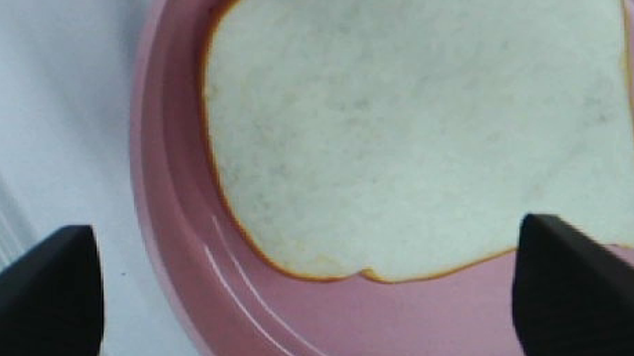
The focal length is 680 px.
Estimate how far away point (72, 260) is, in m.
0.105
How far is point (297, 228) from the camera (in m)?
0.202
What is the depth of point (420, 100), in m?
0.199
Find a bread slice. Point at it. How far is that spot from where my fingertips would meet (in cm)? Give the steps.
Where the fingertips would meet: at (303, 267), depth: about 12.1 cm
Bread slice: at (427, 94), depth: about 19.9 cm
Forward = object depth - fingertip depth = 19.9 - 12.1 = 7.8 cm
Right of the fingertips: about 3.6 cm
Down from the fingertips: about -3.0 cm
Straight-line distance = sqrt(forward^2 + right^2 + down^2) = sqrt(7.8^2 + 3.6^2 + (-3.0)^2) = 9.1 cm
